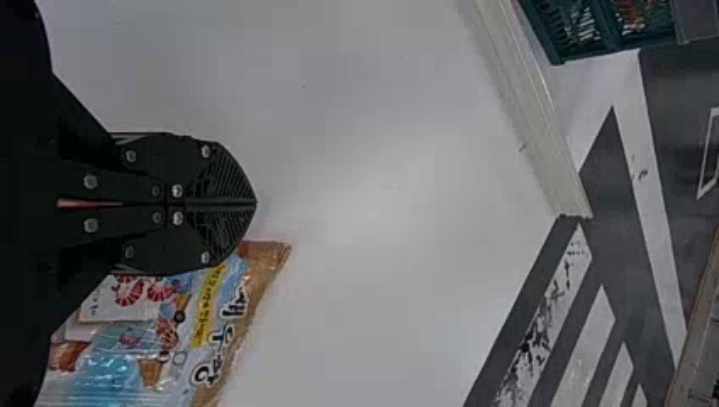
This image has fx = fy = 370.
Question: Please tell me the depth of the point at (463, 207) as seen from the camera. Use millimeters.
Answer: 381

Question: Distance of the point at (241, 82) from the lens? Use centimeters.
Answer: 22.8

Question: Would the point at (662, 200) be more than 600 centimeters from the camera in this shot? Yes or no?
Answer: no

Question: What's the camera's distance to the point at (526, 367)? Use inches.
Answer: 84.5

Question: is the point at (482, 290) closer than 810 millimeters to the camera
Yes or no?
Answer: yes

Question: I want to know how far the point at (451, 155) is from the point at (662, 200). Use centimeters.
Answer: 423.1

